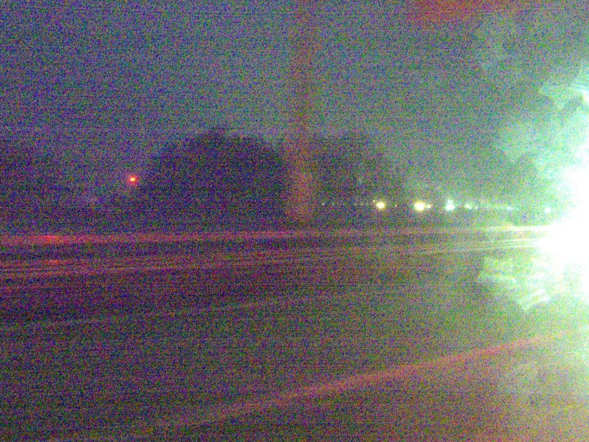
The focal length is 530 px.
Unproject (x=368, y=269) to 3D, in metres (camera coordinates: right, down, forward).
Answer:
(1.82, 1.13, 12.89)

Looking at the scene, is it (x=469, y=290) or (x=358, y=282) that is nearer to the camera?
(x=469, y=290)

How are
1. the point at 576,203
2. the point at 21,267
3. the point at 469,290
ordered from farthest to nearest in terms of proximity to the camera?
the point at 576,203
the point at 469,290
the point at 21,267

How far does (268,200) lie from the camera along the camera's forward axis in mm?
13511

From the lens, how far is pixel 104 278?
10.0m

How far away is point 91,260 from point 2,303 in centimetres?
151

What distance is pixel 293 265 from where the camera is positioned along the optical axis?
40.8 ft

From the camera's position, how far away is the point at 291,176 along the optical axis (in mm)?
13198

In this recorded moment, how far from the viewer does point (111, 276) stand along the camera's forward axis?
10.2 m

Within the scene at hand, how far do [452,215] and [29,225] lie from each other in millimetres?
11478

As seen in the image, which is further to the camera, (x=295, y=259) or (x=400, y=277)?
(x=400, y=277)

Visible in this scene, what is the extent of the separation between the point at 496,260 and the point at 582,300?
675 cm

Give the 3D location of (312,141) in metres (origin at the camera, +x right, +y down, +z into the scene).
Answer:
(0.49, -1.96, 13.55)

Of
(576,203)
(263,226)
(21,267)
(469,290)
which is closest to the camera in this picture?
(21,267)

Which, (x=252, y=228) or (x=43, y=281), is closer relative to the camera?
(x=43, y=281)

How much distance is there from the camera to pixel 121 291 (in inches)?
387

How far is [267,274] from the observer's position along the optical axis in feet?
39.3

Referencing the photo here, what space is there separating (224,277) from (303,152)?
3.81 m

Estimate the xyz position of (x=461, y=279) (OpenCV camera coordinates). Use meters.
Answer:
(3.83, 1.29, 12.01)

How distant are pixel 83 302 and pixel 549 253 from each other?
49.1 feet

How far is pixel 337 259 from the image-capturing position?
13.0 meters

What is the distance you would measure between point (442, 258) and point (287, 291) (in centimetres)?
511

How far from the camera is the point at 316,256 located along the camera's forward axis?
1216cm
